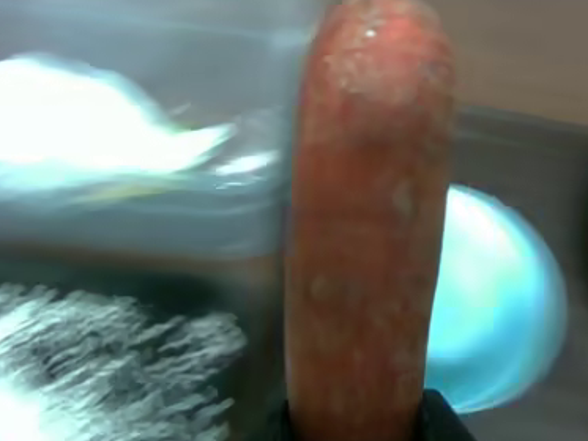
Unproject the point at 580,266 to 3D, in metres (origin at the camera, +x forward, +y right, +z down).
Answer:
(0.297, 0.177, 0.028)

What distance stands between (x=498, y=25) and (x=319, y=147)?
38.9 cm

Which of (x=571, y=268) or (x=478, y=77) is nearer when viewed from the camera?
(x=571, y=268)

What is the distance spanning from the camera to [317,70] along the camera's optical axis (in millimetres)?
78

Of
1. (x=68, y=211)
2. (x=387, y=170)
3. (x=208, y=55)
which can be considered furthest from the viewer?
(x=208, y=55)

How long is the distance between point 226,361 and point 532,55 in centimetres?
31.8

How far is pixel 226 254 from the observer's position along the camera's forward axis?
11.96 inches

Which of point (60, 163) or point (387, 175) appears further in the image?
point (60, 163)

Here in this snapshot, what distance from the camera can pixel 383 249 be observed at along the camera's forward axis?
74 mm

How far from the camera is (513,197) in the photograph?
1.055 feet

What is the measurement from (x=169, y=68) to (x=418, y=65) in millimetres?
313

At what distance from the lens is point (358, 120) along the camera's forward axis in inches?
2.85

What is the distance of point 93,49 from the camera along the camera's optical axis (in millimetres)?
361

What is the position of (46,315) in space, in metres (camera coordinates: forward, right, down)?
(0.287, -0.132, 0.052)

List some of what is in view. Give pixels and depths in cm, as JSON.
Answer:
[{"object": "carrot", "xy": [366, 191], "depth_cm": 7.3}]

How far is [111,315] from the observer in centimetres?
28.6

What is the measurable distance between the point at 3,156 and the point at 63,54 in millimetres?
80

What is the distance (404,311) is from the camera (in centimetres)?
7.6
